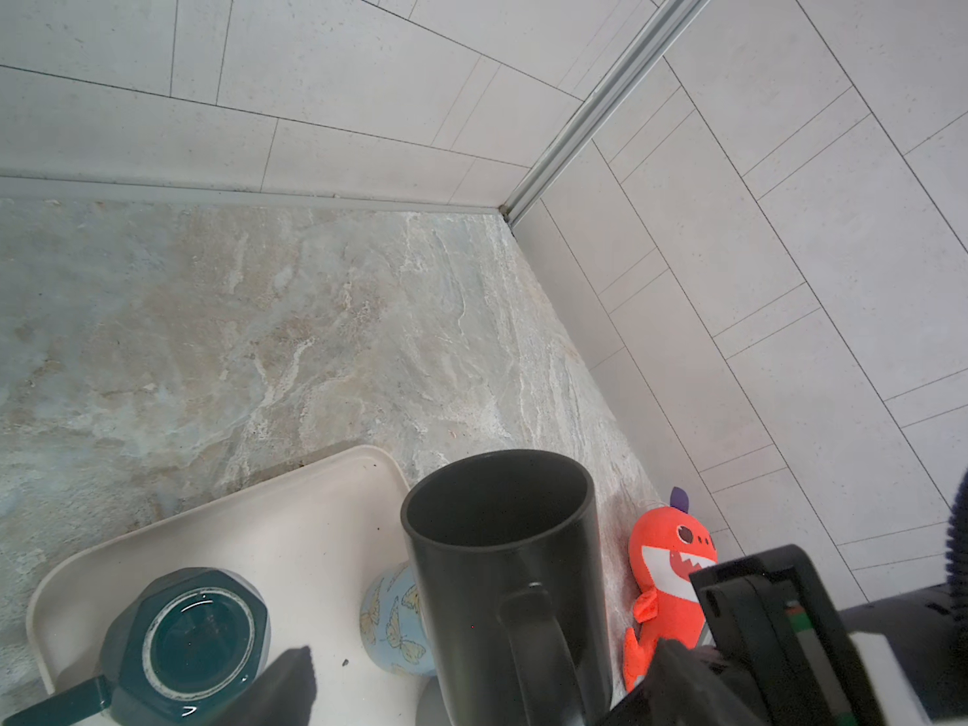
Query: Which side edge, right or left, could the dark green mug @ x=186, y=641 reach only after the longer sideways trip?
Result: right
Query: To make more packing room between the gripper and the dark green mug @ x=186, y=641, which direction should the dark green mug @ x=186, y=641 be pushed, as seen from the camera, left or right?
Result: left
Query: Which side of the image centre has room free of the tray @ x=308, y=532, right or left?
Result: right
